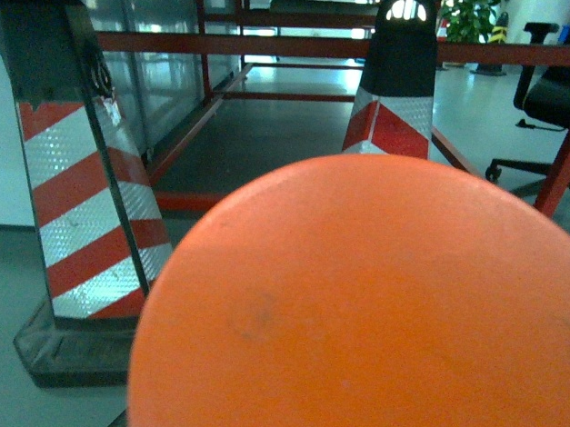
Comparing how far the orange capacitor seen at (357, 304) and point (548, 211) are from the camera, the farther is point (548, 211).
The distance of point (24, 339) from point (455, 247) is about 0.860 m.
When point (507, 233) and point (83, 199) are compared by camera distance, the farther is point (83, 199).
